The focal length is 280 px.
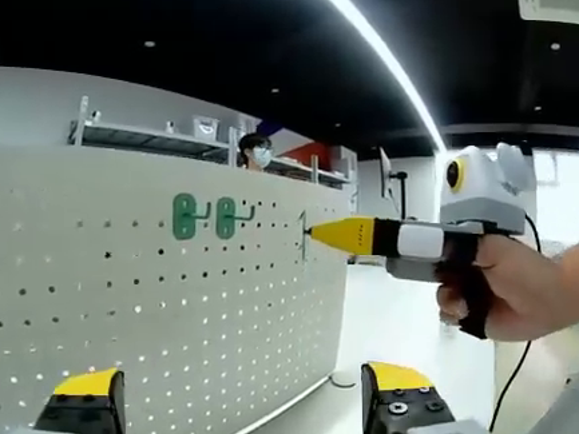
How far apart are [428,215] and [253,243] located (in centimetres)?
557.9

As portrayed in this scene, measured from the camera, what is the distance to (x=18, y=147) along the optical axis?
133 millimetres

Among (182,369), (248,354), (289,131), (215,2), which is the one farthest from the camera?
(289,131)

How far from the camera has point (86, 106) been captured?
1588 millimetres

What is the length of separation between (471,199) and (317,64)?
3.153m

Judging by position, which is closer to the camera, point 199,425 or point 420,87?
point 199,425

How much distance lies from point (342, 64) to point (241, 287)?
10.473 feet

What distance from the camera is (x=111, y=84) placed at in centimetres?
226.3

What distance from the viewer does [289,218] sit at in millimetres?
386

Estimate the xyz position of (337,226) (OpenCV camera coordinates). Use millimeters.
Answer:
(35, 6, 204)

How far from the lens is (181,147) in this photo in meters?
2.695

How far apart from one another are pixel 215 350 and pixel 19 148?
0.936 ft

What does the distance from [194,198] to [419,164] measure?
5.934 m

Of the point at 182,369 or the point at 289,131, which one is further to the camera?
the point at 289,131

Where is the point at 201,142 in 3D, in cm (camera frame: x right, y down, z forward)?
(-83.2, -73.9, 258.4)

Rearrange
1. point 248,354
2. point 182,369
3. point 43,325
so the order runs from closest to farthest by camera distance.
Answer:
point 43,325, point 182,369, point 248,354

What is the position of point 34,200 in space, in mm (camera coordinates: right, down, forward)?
(-188, -17, 147)

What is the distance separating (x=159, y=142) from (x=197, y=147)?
1.411 ft

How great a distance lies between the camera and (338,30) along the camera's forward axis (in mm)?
2259

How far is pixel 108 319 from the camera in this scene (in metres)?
0.194

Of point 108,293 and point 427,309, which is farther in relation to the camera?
point 427,309

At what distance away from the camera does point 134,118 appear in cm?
249.7

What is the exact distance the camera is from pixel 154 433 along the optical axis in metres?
0.215
